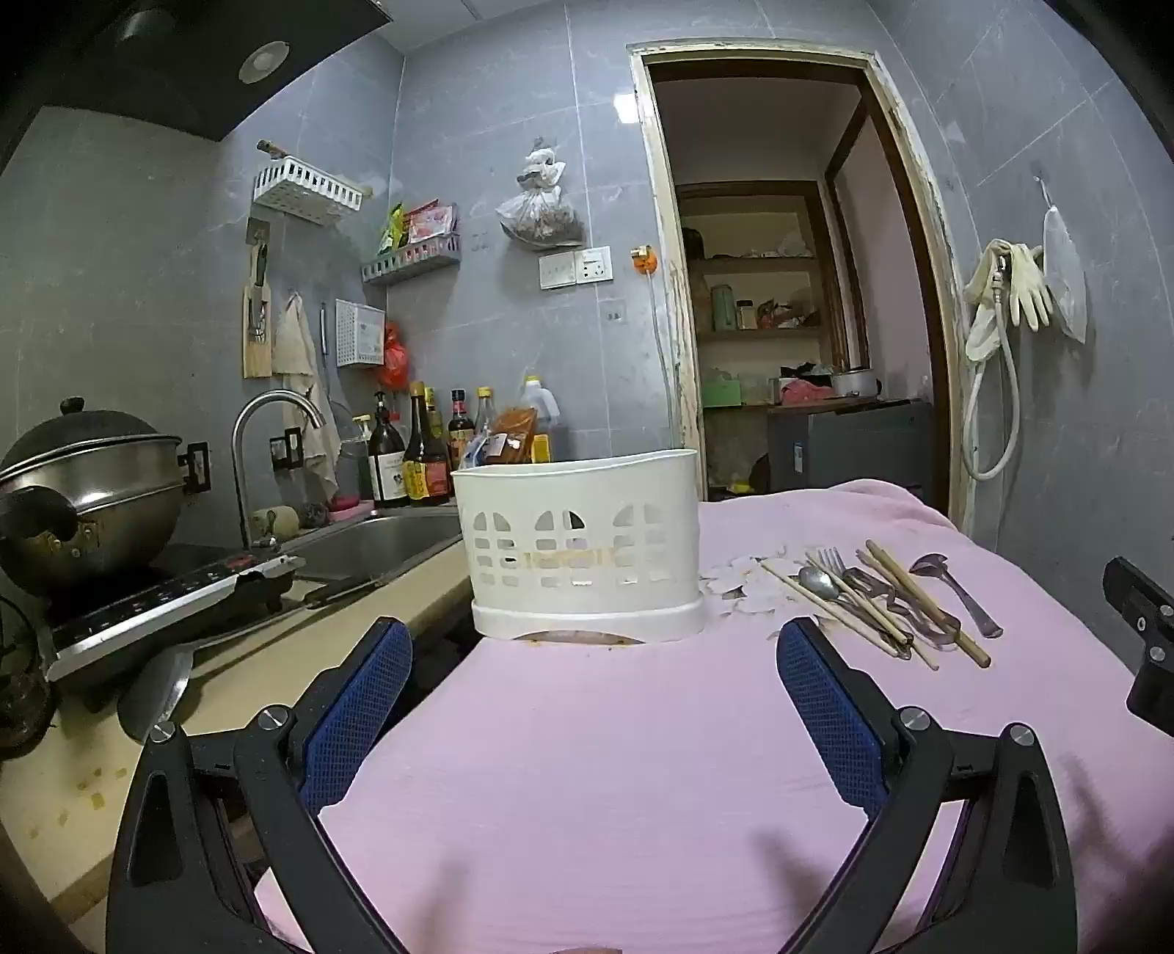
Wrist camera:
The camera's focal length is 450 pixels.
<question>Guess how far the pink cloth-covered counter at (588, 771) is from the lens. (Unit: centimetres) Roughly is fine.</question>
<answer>18</answer>
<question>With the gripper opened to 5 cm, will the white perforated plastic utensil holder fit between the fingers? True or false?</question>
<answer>False.</answer>
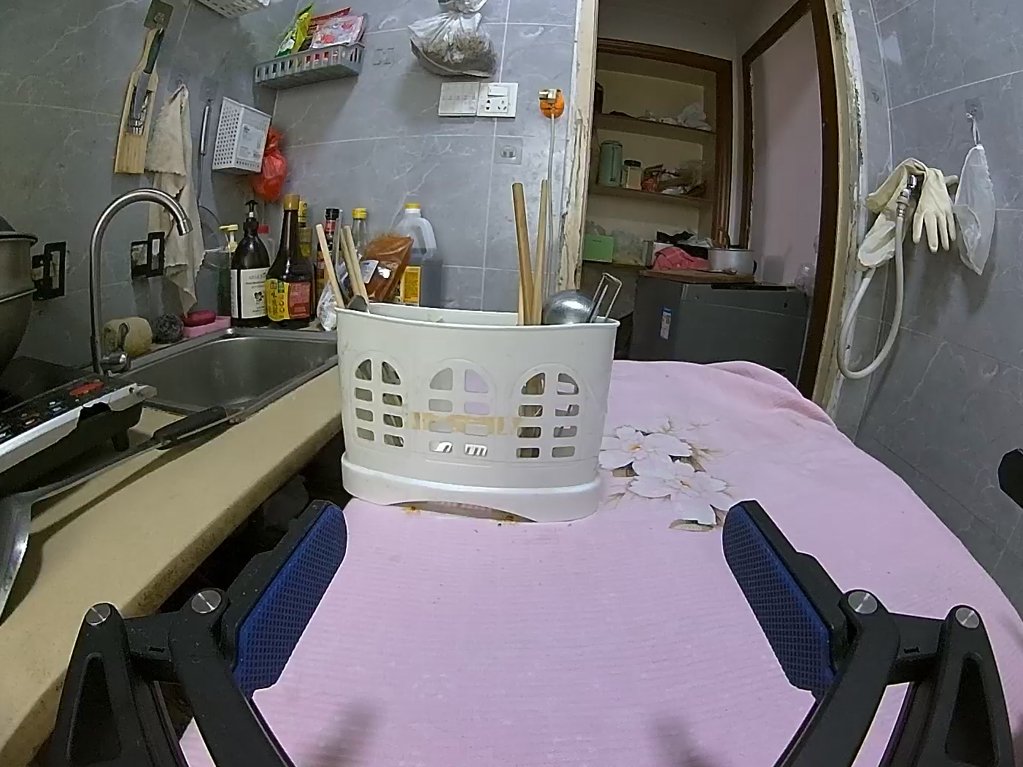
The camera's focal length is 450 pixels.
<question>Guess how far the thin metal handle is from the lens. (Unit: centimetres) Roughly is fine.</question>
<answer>30</answer>
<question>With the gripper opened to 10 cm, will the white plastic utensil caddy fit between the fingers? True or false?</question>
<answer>False.</answer>
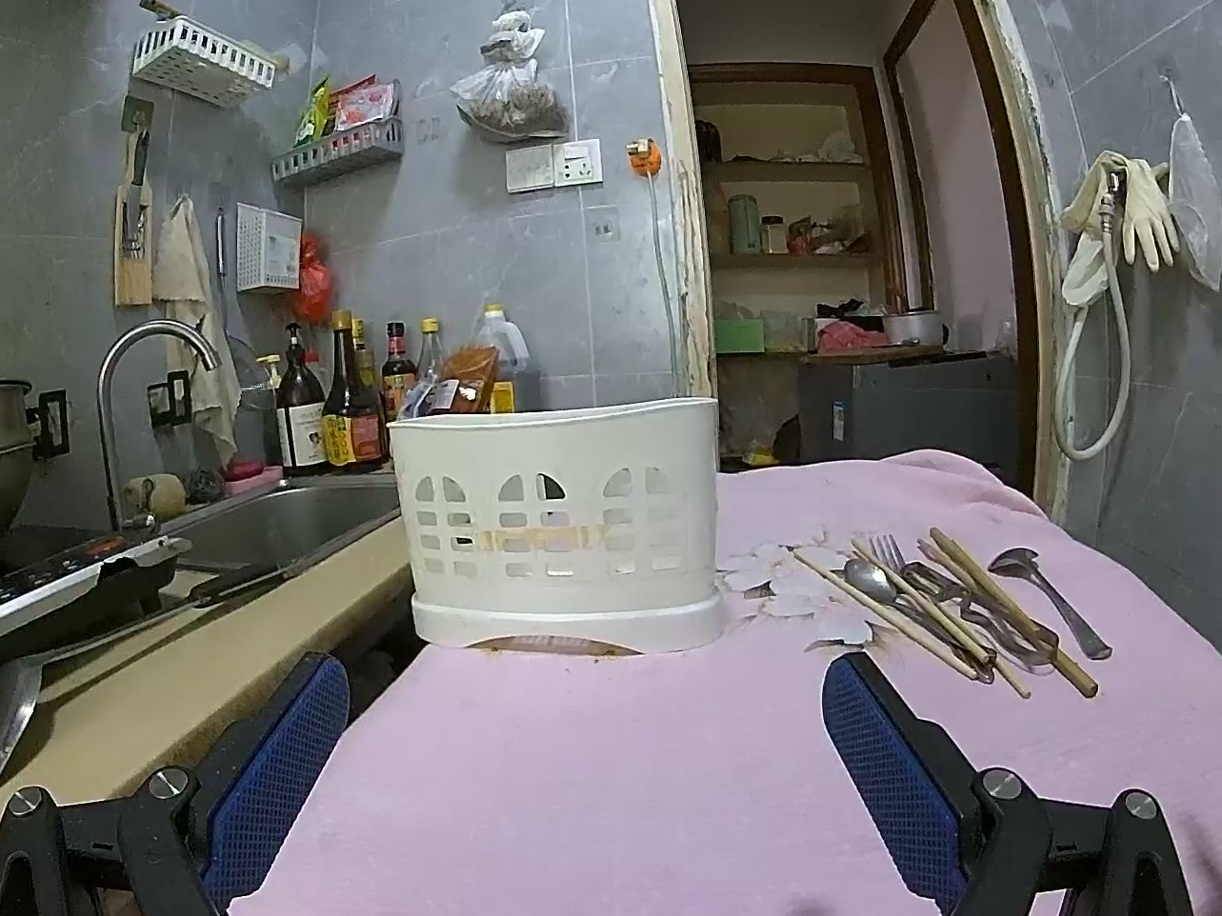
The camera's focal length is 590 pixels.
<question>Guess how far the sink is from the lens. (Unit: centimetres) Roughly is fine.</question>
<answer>84</answer>
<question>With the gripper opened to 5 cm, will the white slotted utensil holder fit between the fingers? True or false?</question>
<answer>False.</answer>
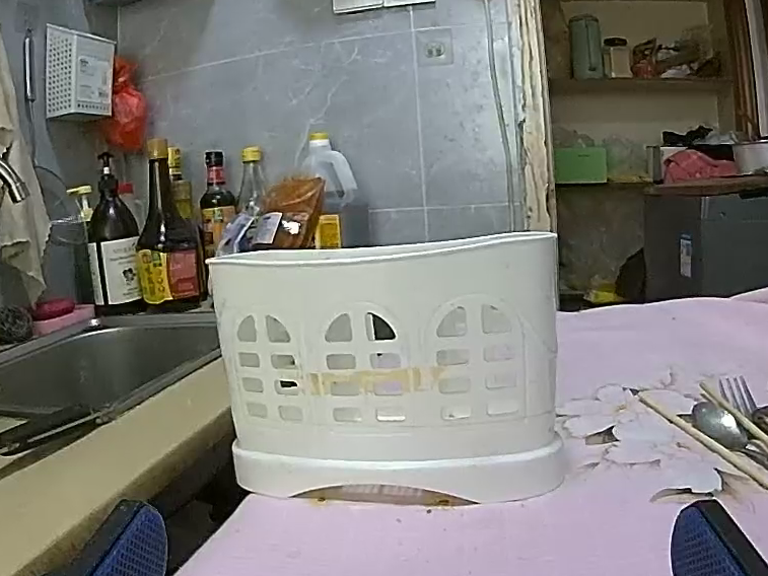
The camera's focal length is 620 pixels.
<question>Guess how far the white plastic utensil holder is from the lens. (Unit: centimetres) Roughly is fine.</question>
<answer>30</answer>
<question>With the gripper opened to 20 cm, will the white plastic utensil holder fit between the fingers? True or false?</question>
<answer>True.</answer>
